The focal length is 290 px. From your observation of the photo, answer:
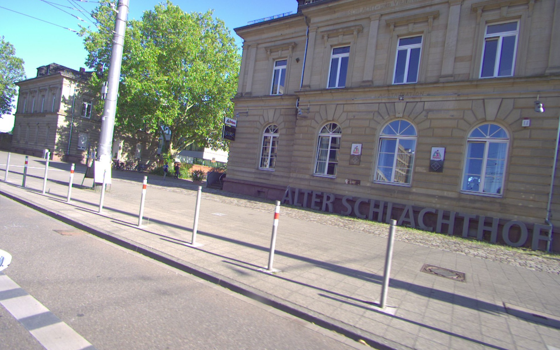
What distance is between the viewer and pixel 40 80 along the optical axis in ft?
119

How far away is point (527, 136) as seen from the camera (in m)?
10.3

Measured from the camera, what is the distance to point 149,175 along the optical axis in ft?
120

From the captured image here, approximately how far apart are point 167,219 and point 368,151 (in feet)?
30.6

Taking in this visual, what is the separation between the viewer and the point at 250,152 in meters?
17.9

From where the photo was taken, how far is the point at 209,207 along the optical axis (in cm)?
1098

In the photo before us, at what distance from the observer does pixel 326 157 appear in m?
15.4

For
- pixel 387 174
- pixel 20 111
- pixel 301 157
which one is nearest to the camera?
pixel 387 174

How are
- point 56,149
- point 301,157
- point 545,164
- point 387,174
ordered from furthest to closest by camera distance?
point 56,149, point 301,157, point 387,174, point 545,164

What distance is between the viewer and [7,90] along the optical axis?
46.4m

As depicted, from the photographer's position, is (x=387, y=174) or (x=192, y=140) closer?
(x=387, y=174)

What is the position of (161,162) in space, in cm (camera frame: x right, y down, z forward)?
(-1887, -312, 4538)

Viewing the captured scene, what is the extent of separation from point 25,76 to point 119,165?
2682 cm

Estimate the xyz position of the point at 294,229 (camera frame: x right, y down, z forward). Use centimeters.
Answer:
(40, 133, 859)

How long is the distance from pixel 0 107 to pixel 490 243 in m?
64.1

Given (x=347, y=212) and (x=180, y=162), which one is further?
(x=180, y=162)

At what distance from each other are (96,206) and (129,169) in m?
29.5

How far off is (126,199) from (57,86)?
3424cm

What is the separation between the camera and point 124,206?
8883 mm

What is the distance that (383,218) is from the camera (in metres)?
12.8

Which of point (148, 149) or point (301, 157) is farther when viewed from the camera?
point (148, 149)

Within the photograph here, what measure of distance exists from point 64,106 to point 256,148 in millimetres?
29638

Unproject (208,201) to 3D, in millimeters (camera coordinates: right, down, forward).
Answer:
(-3229, 804, 12830)
